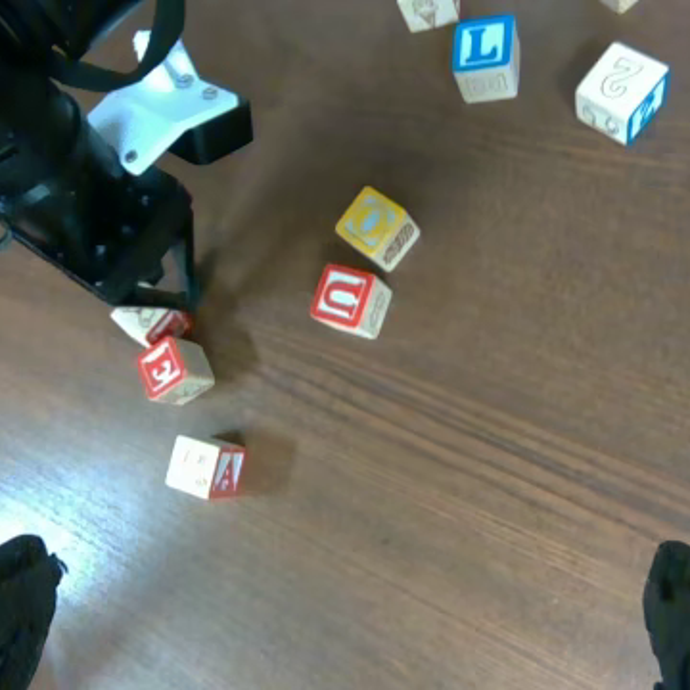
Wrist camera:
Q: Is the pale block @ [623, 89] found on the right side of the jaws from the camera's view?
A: Yes
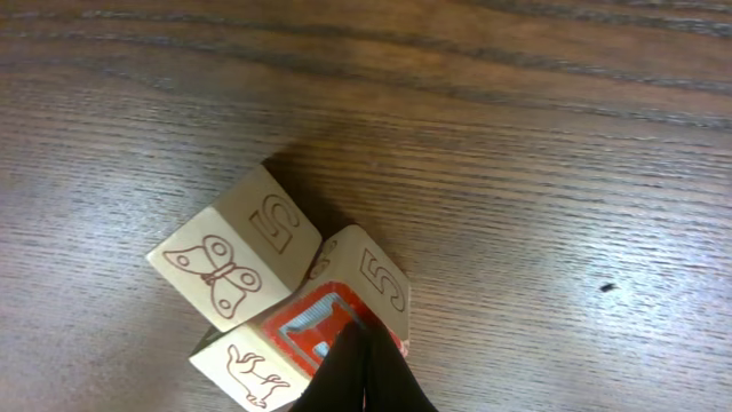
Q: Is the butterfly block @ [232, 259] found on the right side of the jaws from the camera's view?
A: No
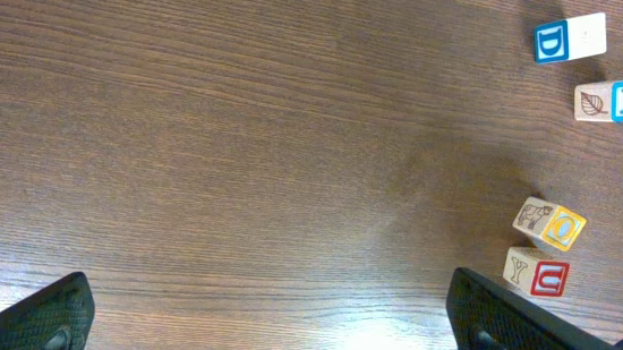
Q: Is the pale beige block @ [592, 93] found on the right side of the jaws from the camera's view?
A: Yes
